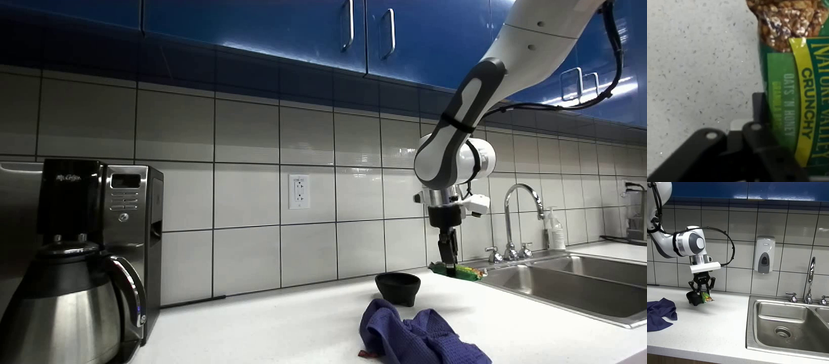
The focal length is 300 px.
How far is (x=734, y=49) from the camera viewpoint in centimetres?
25.5

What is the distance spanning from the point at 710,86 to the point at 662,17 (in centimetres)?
7.1

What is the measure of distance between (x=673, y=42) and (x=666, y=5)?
0.102 ft

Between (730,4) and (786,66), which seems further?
(730,4)

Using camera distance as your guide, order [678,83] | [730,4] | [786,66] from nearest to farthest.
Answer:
[786,66], [730,4], [678,83]

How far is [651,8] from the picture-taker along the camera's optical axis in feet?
0.834

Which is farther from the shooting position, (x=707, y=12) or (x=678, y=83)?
(x=678, y=83)

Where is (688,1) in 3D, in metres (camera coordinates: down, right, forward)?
(-0.074, -0.041, 0.248)

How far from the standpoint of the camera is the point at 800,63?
0.147 metres

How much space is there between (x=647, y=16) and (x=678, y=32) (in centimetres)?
2.9

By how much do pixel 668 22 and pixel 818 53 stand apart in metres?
0.152

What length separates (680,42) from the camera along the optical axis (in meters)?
0.259

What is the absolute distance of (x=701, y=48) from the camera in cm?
25.8

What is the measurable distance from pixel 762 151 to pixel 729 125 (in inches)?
6.84

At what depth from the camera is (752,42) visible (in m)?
0.251

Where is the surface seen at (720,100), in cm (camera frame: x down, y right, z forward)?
(0.9, -1.6, 27.0)

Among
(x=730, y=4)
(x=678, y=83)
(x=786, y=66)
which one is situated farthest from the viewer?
(x=678, y=83)

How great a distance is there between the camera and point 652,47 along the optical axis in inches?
10.39

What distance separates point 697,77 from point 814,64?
0.139 meters

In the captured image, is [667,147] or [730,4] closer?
[730,4]

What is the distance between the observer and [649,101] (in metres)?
0.279

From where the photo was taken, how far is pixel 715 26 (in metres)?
0.251

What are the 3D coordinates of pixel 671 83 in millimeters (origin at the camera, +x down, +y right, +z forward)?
(-7, -60, 271)
